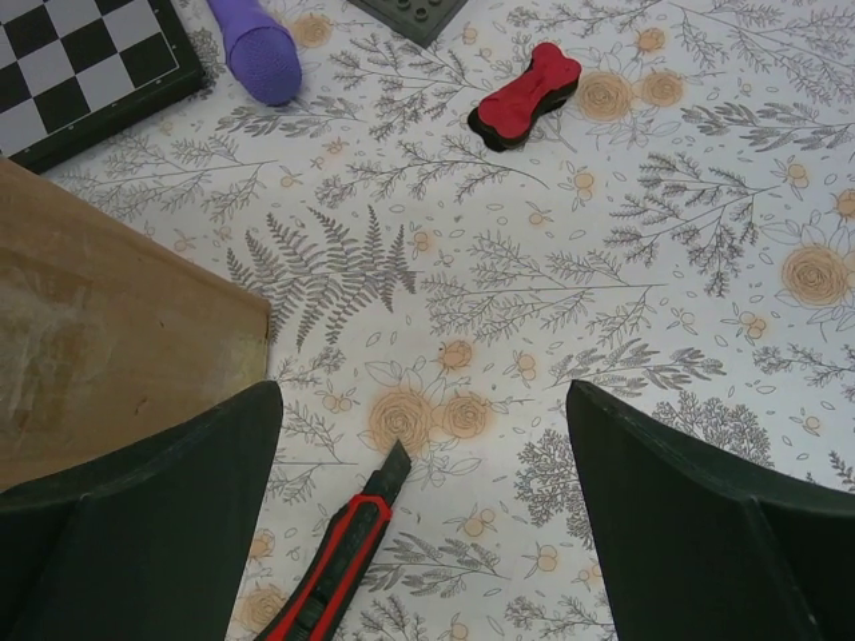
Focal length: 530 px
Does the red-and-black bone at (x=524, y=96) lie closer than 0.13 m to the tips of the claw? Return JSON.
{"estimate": false}
